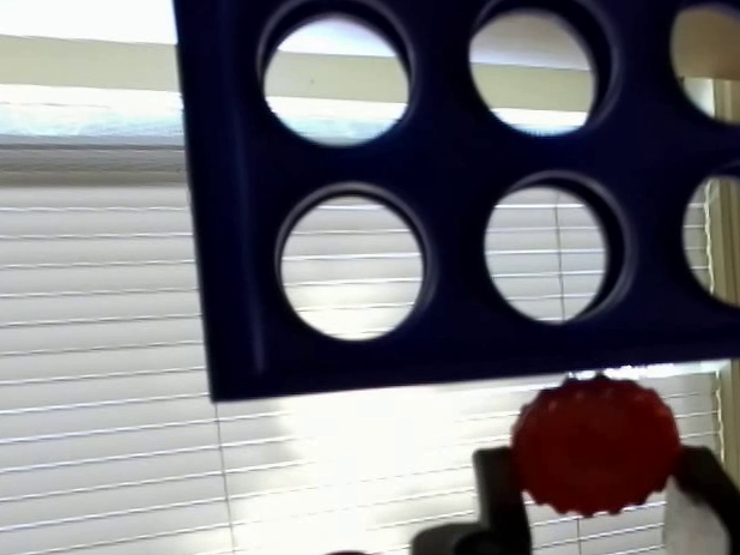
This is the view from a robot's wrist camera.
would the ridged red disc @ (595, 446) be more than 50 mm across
no
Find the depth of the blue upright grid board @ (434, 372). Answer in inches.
6.1
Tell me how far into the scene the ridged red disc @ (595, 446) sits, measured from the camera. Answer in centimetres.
15.5
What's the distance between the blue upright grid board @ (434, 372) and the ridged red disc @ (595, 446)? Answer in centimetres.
3.1
